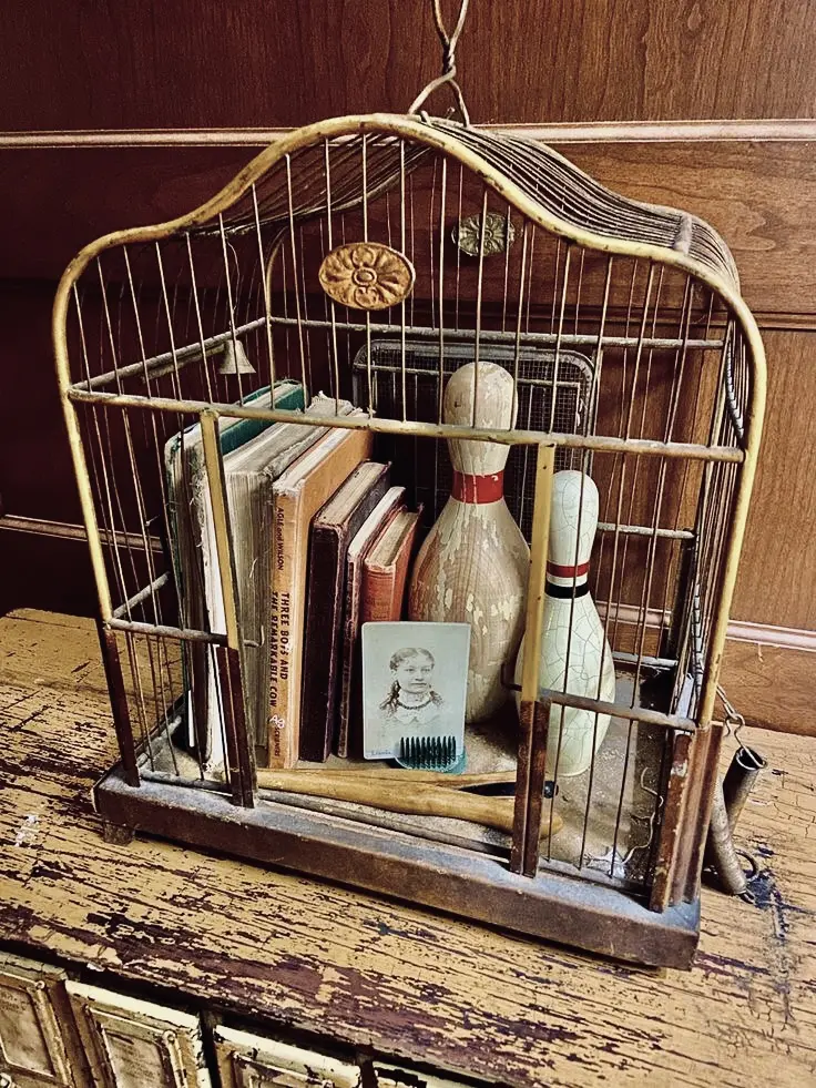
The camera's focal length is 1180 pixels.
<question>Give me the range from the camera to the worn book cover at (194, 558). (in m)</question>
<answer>About 0.76m.</answer>
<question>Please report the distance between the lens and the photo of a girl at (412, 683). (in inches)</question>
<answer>I'd say 30in.</answer>
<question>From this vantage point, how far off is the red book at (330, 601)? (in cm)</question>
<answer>Around 76cm.</answer>
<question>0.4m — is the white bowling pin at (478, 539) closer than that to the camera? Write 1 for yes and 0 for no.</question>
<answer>0</answer>
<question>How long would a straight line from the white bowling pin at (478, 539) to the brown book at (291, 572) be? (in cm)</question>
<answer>Approximately 13cm.</answer>
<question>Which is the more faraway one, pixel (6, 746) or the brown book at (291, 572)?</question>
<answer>Pixel (6, 746) is farther.</answer>
